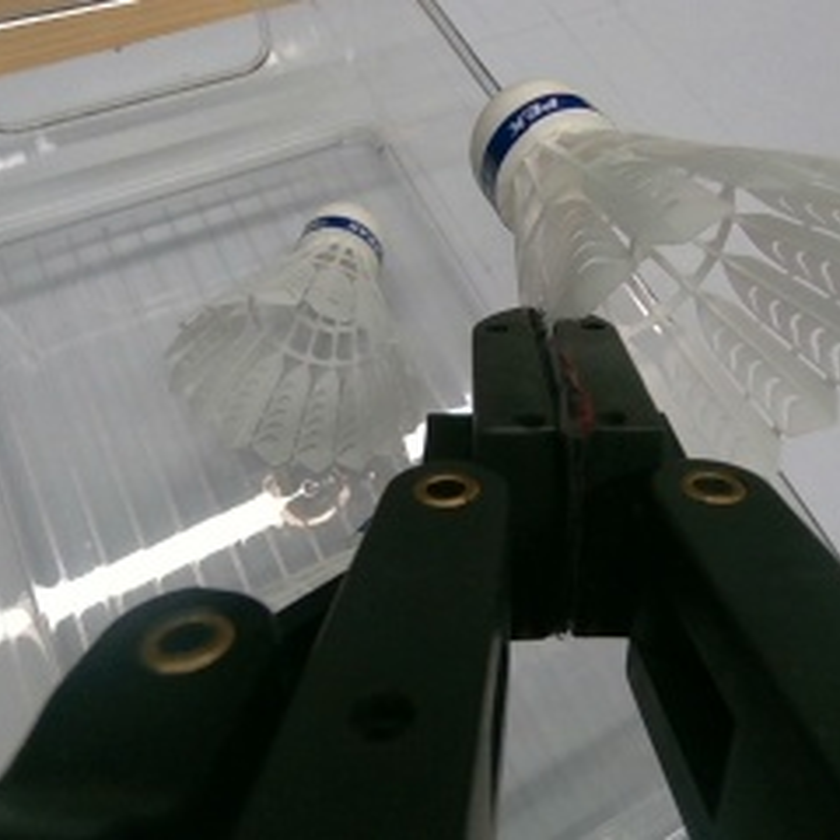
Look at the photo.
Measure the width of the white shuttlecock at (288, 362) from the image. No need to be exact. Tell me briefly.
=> 60 mm, roughly.
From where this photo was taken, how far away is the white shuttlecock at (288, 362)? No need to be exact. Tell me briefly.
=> Depth: 224 mm.
